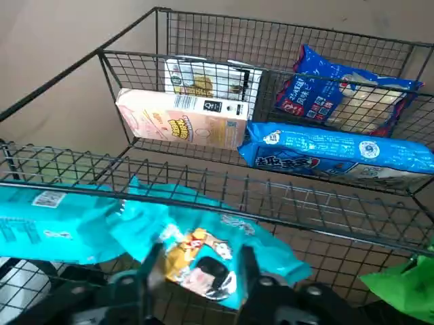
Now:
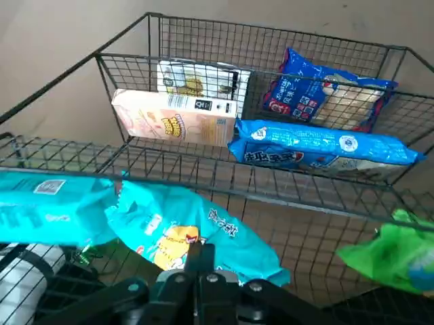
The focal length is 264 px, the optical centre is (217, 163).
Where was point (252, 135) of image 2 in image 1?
[265, 139]
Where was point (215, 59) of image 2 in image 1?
[225, 56]
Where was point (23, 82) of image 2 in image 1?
[29, 80]
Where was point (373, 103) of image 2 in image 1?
[394, 105]
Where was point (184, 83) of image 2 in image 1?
[193, 82]
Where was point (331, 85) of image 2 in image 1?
[349, 86]
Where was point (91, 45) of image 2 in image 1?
[98, 42]
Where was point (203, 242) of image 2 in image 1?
moved
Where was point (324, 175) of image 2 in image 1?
[340, 182]
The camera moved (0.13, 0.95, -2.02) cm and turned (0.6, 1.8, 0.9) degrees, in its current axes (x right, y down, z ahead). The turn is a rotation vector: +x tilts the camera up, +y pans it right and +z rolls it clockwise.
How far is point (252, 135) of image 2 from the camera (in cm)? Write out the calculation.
Same point in image 1: (265, 139)
Lens distortion: small
Without the rotation = (265, 139) rotated by (-0.6, -1.8, -0.9) degrees = (256, 141)
Shift in y = 141 - 135 = 6 px, too small to triangulate
Depth by eye: about 32.4 cm
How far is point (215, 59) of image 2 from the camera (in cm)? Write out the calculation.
Same point in image 1: (225, 56)
Lens distortion: small
Without the rotation = (225, 56) rotated by (-0.6, -1.8, -0.9) degrees = (215, 59)
Shift in x = 215 - 215 = 0 px, too small to triangulate
Depth by eye: about 47.8 cm
